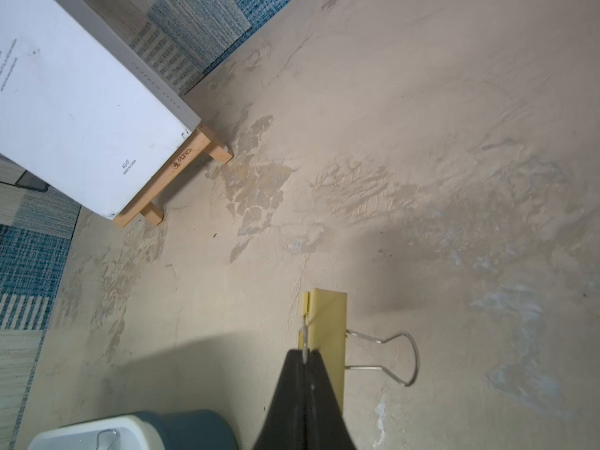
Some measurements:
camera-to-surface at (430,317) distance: 16.3 cm.
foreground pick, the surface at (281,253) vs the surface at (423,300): The surface at (423,300).
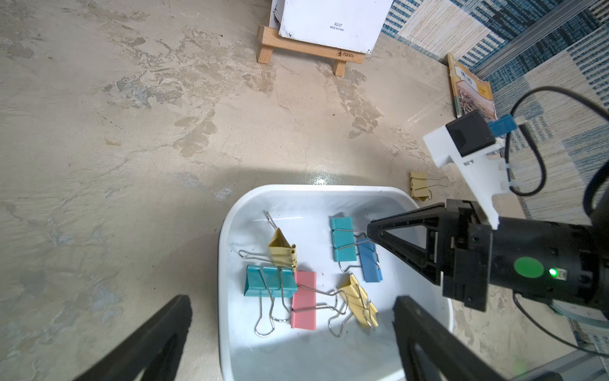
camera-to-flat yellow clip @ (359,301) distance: 23.9 cm.
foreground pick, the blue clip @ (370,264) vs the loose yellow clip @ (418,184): The blue clip.
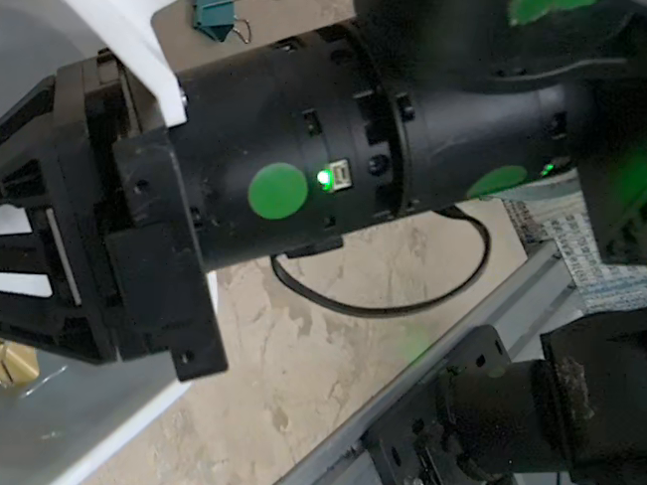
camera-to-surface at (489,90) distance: 17.3 cm.
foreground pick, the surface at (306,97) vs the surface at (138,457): The surface at (306,97).
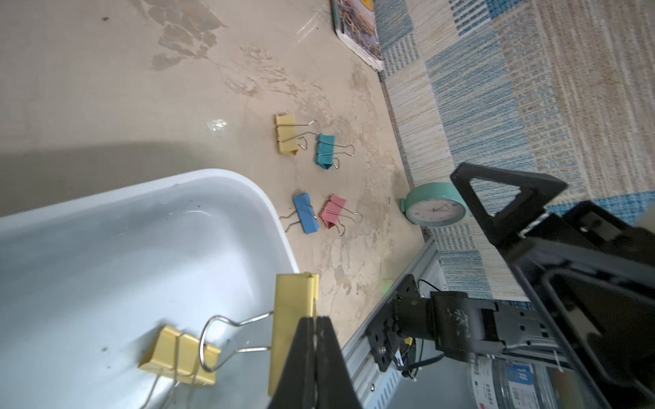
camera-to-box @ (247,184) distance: 17.6 cm.
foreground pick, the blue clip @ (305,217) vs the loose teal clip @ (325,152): The blue clip.
